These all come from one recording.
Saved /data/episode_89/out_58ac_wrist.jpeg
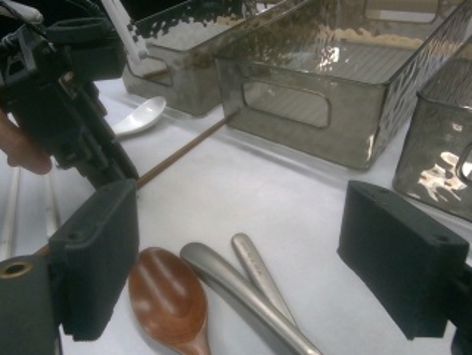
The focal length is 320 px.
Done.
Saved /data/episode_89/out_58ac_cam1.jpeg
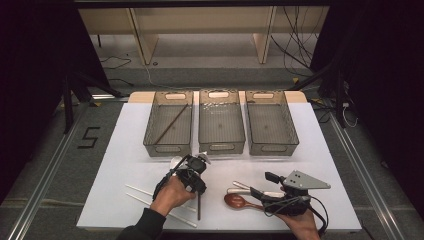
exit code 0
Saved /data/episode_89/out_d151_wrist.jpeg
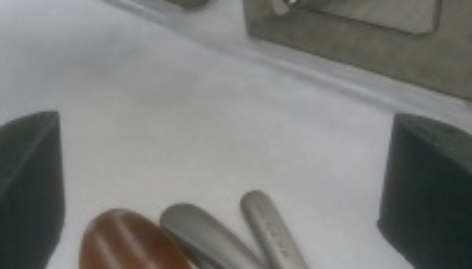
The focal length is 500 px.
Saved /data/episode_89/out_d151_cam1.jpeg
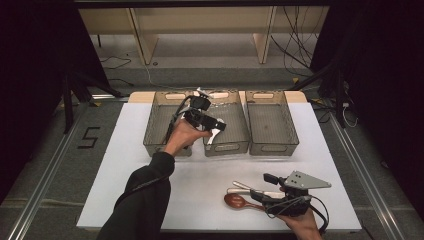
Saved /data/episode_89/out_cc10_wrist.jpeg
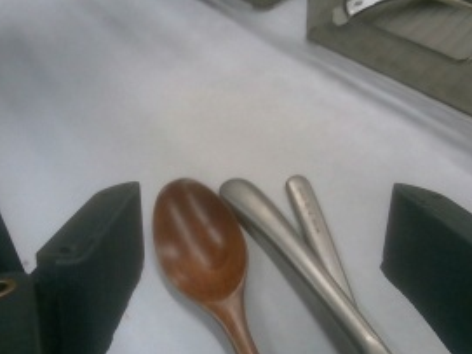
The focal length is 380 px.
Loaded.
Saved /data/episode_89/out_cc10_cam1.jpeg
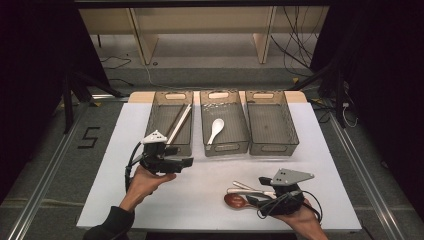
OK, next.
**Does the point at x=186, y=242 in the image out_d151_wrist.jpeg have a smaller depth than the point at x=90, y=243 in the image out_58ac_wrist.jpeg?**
no

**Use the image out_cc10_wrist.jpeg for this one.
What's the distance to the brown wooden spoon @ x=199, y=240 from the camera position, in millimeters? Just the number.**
173

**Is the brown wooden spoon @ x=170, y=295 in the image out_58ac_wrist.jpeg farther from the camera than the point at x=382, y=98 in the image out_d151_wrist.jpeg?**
no

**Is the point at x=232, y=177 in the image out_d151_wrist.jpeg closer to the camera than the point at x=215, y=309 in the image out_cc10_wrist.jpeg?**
no

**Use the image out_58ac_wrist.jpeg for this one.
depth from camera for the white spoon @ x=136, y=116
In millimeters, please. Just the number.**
354

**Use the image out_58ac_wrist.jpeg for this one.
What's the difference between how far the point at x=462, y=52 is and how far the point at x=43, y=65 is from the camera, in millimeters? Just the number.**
69

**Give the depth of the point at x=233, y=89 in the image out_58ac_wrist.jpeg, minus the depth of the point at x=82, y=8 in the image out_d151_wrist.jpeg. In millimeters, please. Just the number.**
-96

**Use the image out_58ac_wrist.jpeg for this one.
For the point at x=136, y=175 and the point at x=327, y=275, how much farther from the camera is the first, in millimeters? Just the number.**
80

